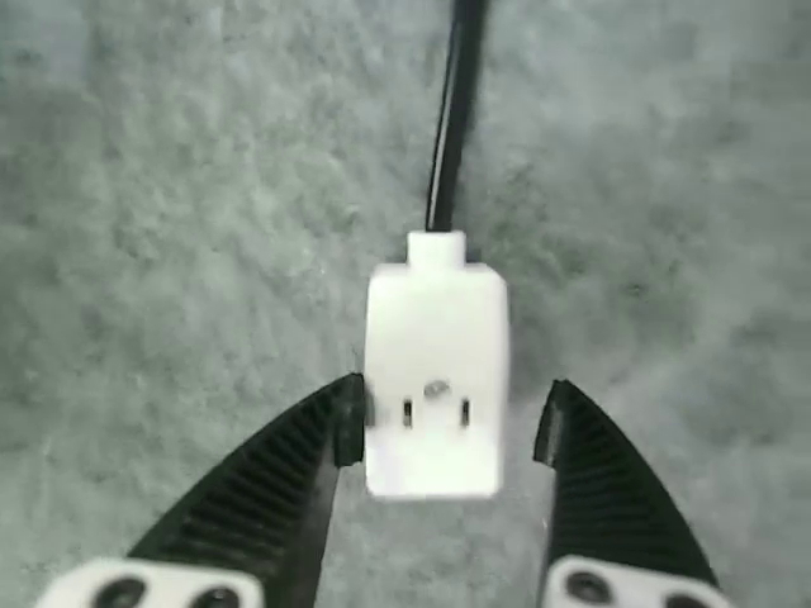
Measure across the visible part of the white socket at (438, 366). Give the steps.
Physical size ≈ 3.0 cm
Edge pixels: (364, 366), (508, 366)
Apparent size = 508 − 364 = 144 px
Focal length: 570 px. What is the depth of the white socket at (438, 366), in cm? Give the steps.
Depth = focal length × physical size ÷ apparent size = 570 × 3.0 ÷ 144 = 11.9 cm
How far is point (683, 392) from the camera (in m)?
0.144
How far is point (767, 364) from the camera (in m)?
0.139
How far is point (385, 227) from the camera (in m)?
0.123
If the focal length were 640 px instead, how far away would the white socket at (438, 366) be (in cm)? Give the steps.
Depth = focal length × physical size ÷ apparent size = 640 × 3.0 ÷ 144 = 13.3 cm
